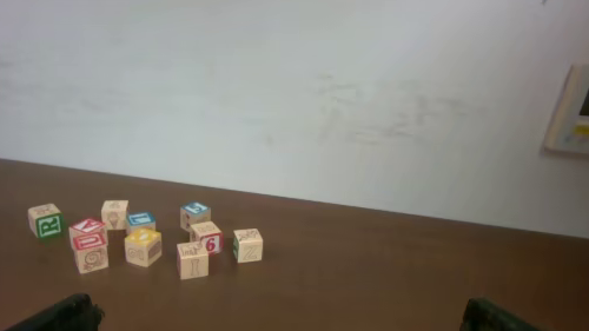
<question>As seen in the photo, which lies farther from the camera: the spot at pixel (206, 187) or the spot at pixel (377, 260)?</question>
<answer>The spot at pixel (206, 187), I'd say.</answer>
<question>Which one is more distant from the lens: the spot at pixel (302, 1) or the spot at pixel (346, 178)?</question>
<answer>Probably the spot at pixel (346, 178).</answer>
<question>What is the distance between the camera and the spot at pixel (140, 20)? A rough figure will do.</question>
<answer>Somewhere near 0.57 meters.</answer>
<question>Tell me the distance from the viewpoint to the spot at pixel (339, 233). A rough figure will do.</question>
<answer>I'd say 0.56 meters.</answer>
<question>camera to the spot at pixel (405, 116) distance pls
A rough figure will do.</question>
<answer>0.59 meters from the camera.</answer>
